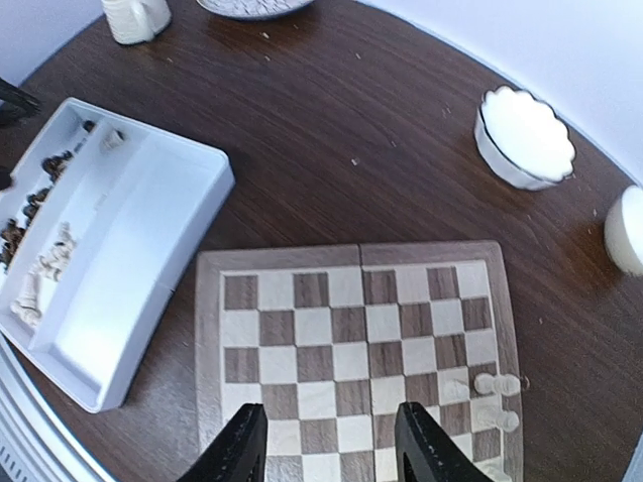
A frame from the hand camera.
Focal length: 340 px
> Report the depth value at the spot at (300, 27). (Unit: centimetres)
43.9 cm.
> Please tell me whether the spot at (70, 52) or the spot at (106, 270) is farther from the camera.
The spot at (70, 52).
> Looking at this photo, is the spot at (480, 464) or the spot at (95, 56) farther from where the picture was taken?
The spot at (95, 56).
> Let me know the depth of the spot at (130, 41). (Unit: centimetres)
41.6 cm.
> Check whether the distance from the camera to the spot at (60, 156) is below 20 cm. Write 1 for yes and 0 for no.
0
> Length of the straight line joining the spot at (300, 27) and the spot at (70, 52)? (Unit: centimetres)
41.1 cm.
